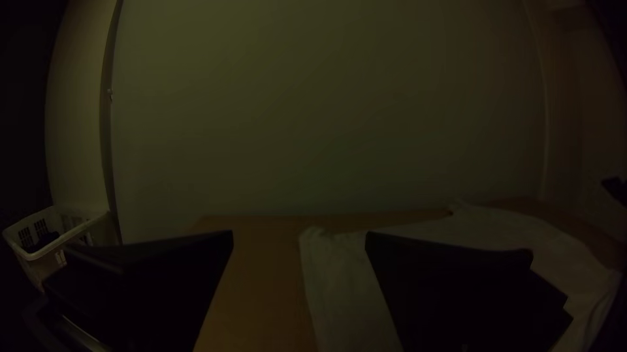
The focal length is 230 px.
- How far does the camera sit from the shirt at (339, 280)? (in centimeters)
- 29.7 cm
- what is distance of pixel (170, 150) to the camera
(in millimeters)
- 547 mm
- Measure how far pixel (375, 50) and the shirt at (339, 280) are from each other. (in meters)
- 0.552 m
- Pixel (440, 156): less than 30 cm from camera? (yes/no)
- no
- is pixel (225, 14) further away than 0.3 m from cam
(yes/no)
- yes
